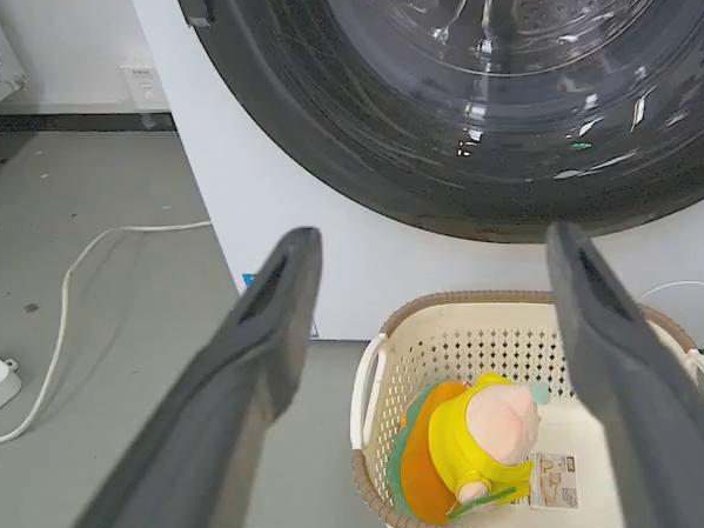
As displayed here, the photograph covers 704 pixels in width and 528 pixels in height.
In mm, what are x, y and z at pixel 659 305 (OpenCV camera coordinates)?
(326, 47, 576)

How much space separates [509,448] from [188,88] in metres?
0.409

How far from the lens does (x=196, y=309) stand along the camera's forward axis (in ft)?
2.808

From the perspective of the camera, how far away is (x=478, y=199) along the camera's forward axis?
47.9 centimetres

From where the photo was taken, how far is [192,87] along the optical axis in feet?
1.664

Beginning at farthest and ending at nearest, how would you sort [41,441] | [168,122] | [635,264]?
1. [168,122]
2. [41,441]
3. [635,264]

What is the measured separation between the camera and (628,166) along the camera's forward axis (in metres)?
0.426

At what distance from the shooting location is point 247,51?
1.447ft

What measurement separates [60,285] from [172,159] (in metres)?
0.334

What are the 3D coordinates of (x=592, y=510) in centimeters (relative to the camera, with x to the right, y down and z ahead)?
(23.1, 24.1, 54.5)

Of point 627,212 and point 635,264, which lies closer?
point 627,212

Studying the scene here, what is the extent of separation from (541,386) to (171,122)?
94.0 centimetres

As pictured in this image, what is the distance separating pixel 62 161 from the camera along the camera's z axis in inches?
48.65

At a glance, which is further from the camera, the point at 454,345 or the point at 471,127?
the point at 454,345

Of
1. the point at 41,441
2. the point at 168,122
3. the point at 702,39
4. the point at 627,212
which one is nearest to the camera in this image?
the point at 702,39

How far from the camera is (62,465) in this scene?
713mm

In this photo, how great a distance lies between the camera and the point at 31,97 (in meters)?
1.271

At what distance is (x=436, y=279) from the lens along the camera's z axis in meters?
0.614

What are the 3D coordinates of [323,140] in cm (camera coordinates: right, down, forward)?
(-2.5, -10.2, 47.9)

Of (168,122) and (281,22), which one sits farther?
(168,122)

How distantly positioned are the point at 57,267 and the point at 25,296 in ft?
0.208

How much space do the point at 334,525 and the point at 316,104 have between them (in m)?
0.410

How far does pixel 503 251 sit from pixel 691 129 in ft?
0.724
